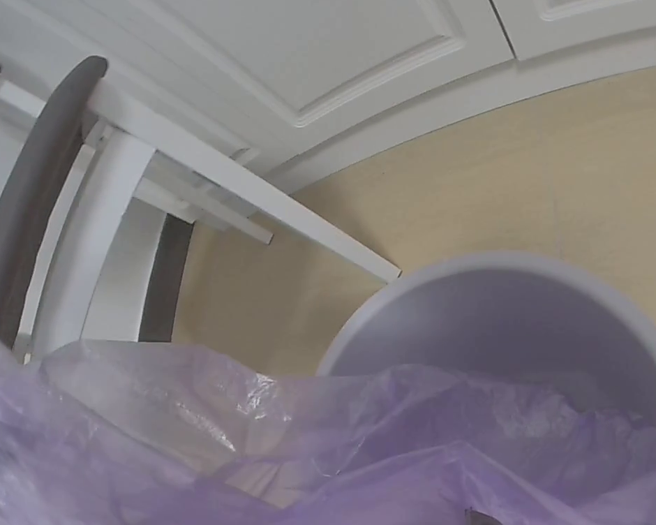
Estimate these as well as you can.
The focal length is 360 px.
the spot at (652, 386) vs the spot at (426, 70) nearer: The spot at (652, 386)
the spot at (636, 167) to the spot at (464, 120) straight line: 29.0 cm
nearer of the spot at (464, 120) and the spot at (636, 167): The spot at (636, 167)
